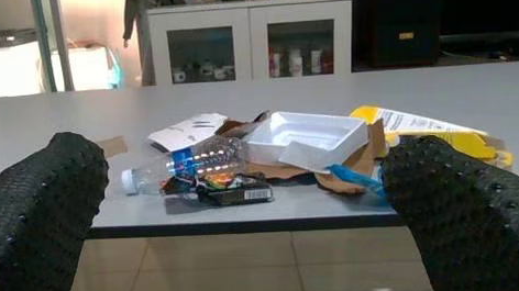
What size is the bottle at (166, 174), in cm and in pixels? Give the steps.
True size ~ 14.7 cm
Edge pixels: (123, 189), (245, 148)
Size in pixels = sqrt((245 - 123)**2 + (189 - 148)**2) = 129 px
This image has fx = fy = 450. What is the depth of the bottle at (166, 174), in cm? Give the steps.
Depth = focal length * true size / size in pixels = 450 * 14.7 / 129 = 51.3 cm
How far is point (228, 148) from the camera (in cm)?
52.7
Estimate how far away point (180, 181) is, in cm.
48.5
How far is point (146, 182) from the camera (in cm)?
50.0
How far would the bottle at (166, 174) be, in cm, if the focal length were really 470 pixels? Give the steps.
Depth = focal length * true size / size in pixels = 470 * 14.7 / 129 = 53.6 cm
